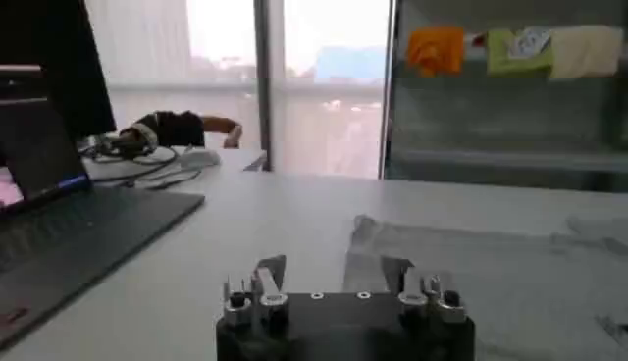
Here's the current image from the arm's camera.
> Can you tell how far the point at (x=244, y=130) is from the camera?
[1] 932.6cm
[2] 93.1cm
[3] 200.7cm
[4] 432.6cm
3
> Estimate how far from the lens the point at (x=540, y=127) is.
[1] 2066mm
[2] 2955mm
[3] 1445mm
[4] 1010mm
3
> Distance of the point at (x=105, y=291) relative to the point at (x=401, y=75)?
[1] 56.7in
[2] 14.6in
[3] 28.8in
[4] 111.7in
1
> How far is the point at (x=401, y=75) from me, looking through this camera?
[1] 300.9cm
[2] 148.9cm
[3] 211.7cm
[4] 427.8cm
2
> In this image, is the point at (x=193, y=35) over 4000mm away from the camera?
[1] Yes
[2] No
2
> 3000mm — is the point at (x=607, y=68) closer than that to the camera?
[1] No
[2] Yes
2
